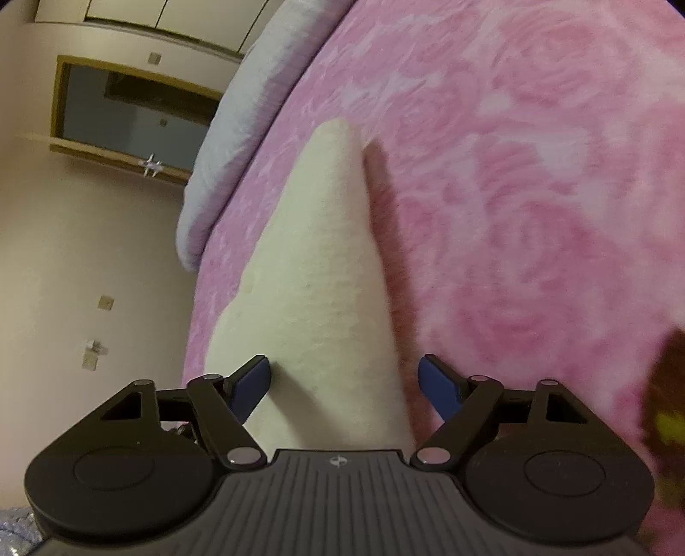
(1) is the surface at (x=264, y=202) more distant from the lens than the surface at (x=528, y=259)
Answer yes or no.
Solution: Yes
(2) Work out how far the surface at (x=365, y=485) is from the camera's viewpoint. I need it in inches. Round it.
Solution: The surface at (x=365, y=485) lies at roughly 2 in from the camera.
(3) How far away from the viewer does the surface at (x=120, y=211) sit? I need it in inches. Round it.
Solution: From the lens, the surface at (x=120, y=211) is about 74 in away.
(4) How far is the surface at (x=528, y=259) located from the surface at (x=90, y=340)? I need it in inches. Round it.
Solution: As the crow flies, the surface at (x=528, y=259) to the surface at (x=90, y=340) is 77 in.
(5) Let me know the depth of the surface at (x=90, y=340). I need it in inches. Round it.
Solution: The surface at (x=90, y=340) sits 54 in from the camera.
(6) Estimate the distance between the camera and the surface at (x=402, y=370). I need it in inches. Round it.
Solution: The z-distance from the camera to the surface at (x=402, y=370) is 6 in.
